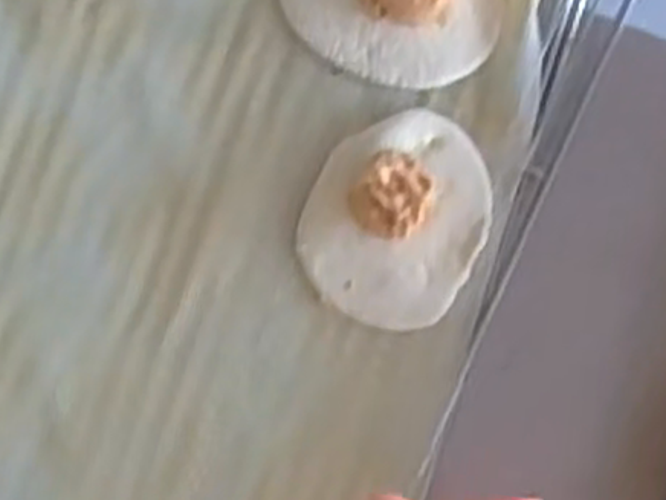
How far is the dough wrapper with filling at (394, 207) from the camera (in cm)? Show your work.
Endpoints: (408, 109), (406, 333)
Real size ~ 10.8 cm
Apparent size = sqrt((408 - 406)**2 + (333 - 109)**2) = 224 px
Focal length ~ 1150 px
Distance = focal length * real size / apparent size = 1150 * 10.8 / 224 = 55.4 cm
